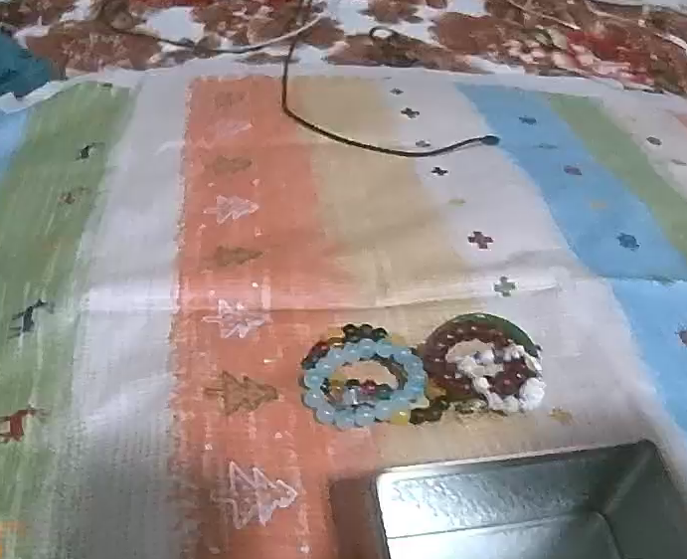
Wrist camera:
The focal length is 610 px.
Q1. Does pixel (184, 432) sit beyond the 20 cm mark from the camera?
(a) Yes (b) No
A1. (a)

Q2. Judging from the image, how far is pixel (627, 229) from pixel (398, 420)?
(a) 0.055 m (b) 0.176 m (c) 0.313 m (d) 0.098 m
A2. (c)

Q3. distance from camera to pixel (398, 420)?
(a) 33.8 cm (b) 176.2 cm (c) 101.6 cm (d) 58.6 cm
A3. (a)

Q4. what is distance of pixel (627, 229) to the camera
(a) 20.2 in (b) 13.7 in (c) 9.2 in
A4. (a)

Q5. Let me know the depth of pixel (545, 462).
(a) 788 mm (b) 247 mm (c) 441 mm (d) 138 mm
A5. (b)

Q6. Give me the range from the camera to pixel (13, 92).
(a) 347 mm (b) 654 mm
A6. (b)

